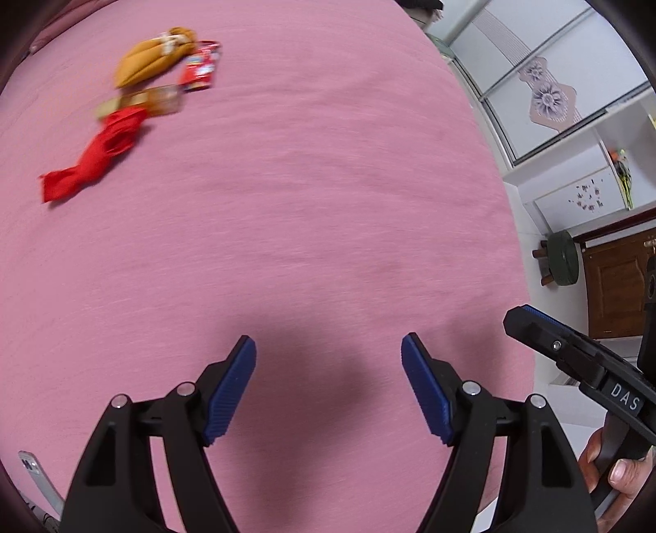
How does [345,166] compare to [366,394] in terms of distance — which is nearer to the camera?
[366,394]

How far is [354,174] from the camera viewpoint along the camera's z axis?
0.822ft

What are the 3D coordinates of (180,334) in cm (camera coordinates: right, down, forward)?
(-12.5, 5.1, 18.1)

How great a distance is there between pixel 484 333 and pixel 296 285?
24.0cm

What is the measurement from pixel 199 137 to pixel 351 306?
23.5 cm

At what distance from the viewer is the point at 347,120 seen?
26.2cm

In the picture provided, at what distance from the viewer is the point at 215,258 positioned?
20.1 cm

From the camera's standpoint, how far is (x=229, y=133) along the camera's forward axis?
8.75 inches

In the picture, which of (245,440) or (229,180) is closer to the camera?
(245,440)

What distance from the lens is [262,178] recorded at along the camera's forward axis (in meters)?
0.224

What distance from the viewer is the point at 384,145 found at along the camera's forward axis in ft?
0.887

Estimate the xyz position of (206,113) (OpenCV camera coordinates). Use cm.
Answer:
(-13.9, -18.3, 21.8)

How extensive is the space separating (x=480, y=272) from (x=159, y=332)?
0.358 meters

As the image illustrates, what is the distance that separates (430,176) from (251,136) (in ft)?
0.718

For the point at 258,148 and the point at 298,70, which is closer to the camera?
the point at 258,148

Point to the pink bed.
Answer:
(328, 205)

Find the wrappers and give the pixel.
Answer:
[200, 67]

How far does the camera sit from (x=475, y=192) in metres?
0.309

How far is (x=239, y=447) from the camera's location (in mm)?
176
